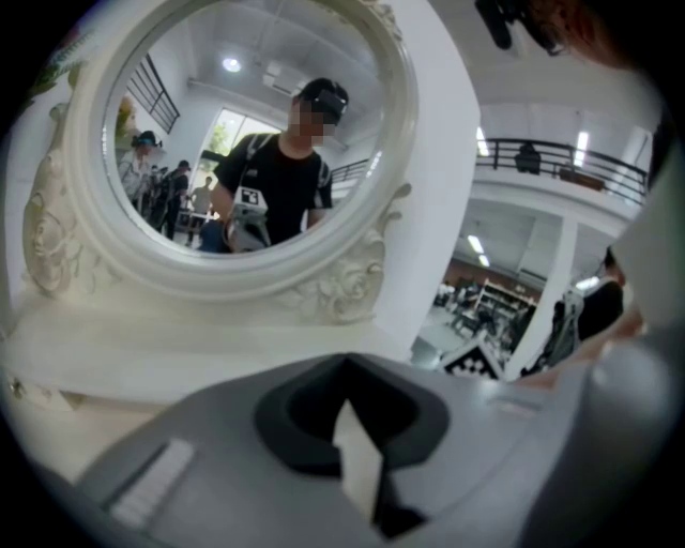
Query: how about point column 415, row 255, is it farther than 200 mm from the camera
Result: Yes.
Query: Looking at this photo, what's the depth of point column 316, row 308?
Result: 278 mm.
Query: Would you say point column 428, row 193 is behind point column 229, row 336, depth-wise, from the camera's view?
Result: Yes.
Query: Please verify whether the lens is less than 1000 mm from point column 444, row 232.
Result: Yes.
